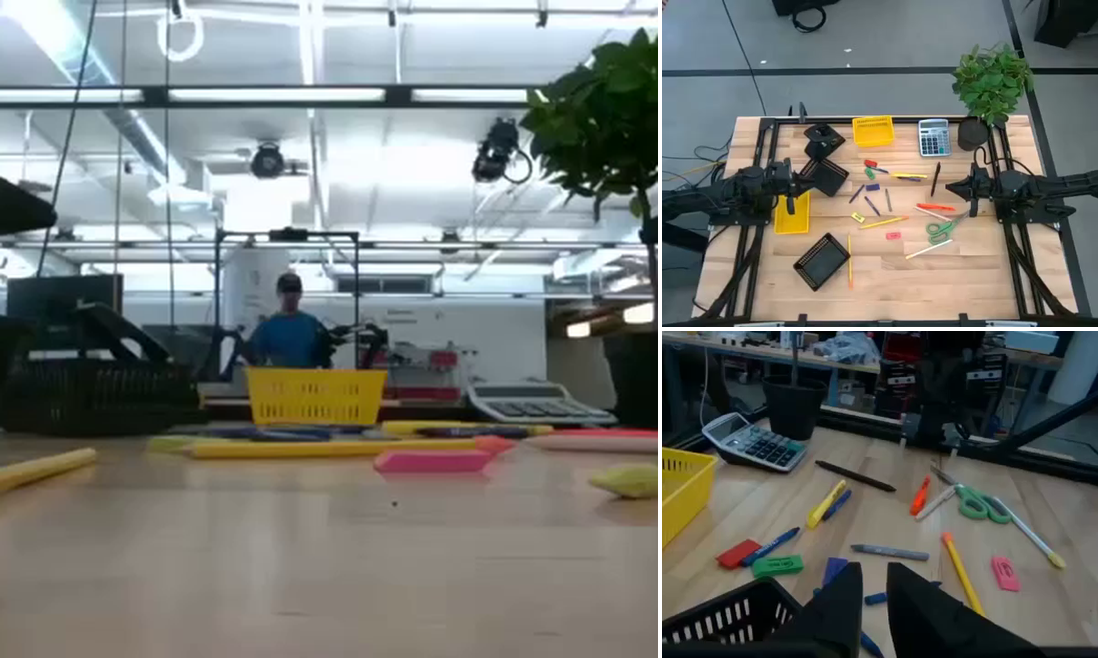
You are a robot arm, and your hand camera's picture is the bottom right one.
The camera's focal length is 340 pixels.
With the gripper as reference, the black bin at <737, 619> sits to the left.
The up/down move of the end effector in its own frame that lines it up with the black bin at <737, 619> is 0.09 m down.
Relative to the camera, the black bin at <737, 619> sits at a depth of 0.24 m.
